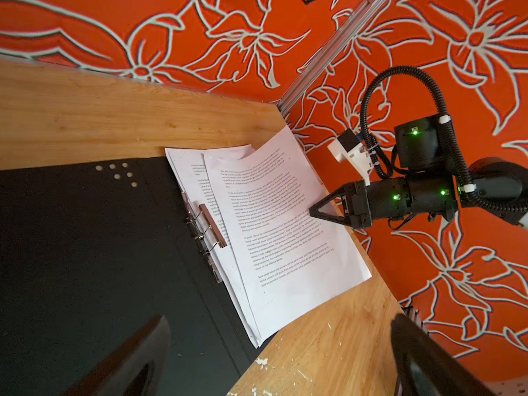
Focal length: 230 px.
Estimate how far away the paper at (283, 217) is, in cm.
43.4
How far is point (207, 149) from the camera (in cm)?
43.6
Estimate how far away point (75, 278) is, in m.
0.226
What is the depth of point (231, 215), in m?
0.393
